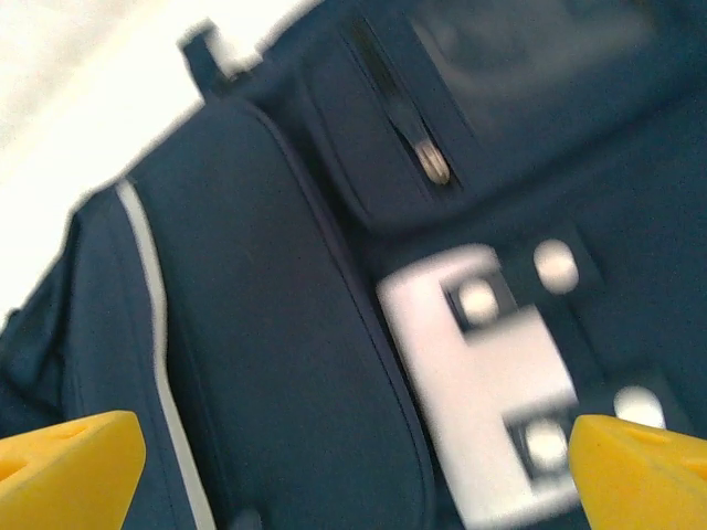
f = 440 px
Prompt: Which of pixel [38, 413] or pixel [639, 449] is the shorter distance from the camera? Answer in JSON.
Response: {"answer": "pixel [639, 449]"}

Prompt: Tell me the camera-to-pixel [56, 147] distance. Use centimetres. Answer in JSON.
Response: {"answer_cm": 39.9}

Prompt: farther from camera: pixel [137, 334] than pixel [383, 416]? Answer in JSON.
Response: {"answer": true}

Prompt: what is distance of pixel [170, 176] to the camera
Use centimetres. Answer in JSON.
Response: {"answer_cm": 25.1}

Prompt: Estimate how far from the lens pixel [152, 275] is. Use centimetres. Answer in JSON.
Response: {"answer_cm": 23.3}

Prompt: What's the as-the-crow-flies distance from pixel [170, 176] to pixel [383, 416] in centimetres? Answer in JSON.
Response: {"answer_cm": 18.0}

